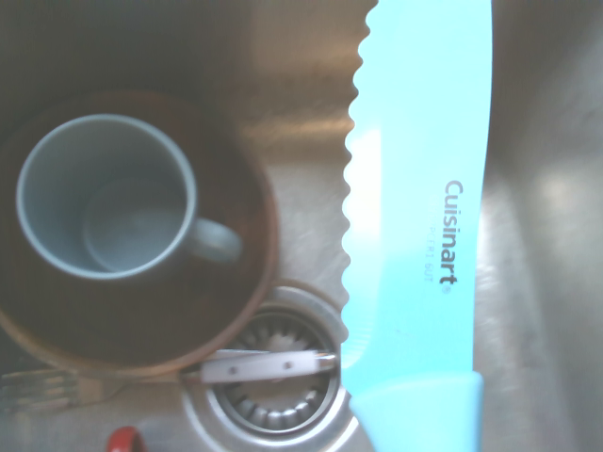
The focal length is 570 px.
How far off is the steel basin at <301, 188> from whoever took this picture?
40.1 centimeters
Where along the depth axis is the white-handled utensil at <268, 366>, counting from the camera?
36.2 centimeters
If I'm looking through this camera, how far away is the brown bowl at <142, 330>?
35.3 centimeters
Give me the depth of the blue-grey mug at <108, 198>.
35.8 centimeters
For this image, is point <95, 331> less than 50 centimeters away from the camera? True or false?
True
